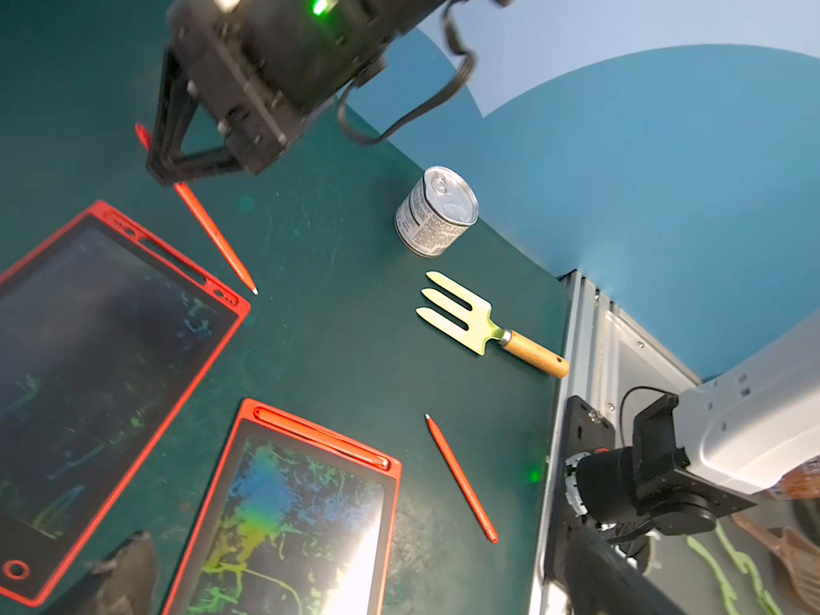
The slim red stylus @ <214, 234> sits 0.307 m from the gripper's fingertips.
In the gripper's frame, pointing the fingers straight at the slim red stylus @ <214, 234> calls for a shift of 0.127 m to the left and 0.025 m down.
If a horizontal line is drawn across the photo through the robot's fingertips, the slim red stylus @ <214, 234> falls above it.
